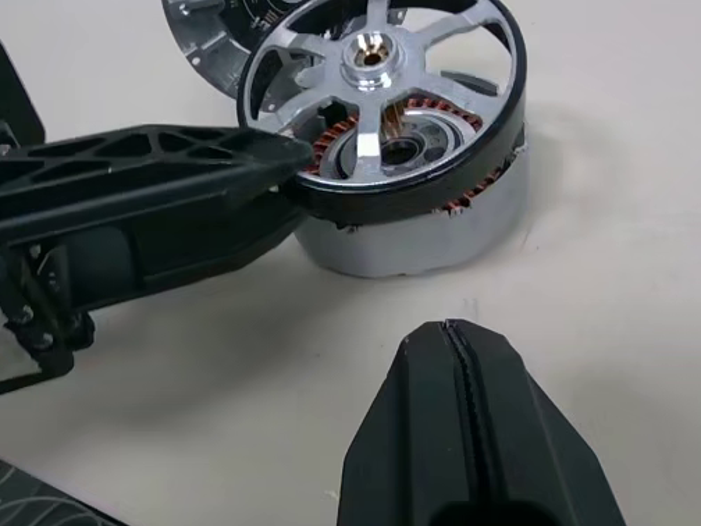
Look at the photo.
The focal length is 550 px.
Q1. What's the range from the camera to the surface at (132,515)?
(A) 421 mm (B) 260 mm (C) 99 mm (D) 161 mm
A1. D

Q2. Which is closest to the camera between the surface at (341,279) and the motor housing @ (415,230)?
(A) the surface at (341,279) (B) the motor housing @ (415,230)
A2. B

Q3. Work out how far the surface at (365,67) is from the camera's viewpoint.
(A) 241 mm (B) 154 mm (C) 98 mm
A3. B

